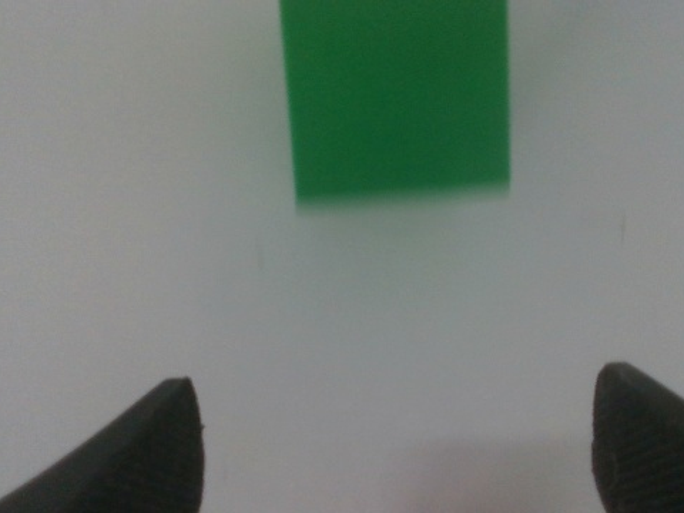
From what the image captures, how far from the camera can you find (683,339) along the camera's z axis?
205mm

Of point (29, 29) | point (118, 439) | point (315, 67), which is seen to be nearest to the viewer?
point (118, 439)

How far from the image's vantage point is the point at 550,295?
0.203 m

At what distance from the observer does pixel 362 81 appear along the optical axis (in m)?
0.155

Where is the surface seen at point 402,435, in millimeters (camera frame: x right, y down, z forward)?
(19, 57, 205)

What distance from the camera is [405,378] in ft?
0.666

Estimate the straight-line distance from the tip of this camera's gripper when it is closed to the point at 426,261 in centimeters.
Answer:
8.8

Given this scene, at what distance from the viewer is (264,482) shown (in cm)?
20.6

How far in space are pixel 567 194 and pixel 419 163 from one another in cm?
6.1

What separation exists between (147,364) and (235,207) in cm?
5.5

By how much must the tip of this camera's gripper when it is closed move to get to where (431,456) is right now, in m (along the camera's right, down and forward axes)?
(0.017, 0.033, 0.088)

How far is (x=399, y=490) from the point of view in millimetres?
208

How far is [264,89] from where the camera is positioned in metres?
0.190

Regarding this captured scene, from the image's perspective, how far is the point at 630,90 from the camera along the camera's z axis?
0.639 feet

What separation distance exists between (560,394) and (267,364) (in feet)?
0.312

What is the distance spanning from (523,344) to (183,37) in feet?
0.456

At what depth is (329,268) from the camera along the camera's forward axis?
0.198 metres

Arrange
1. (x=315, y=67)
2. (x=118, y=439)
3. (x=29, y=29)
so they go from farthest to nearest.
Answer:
(x=29, y=29) > (x=315, y=67) > (x=118, y=439)

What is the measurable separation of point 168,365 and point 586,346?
13.2 centimetres

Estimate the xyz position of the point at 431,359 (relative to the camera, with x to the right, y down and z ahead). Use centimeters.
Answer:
(2.8, 3.3, 20.3)

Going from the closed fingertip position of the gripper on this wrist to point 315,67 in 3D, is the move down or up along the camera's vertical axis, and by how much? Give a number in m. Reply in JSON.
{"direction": "up", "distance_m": 0.077}

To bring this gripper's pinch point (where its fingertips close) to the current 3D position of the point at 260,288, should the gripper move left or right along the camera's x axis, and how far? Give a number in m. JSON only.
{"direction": "left", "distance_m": 0.036}

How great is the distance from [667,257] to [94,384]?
18.3 centimetres

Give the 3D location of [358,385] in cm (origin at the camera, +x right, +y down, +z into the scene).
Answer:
(0.5, 4.1, 20.3)

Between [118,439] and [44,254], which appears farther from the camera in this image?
[44,254]

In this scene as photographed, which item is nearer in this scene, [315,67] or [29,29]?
[315,67]
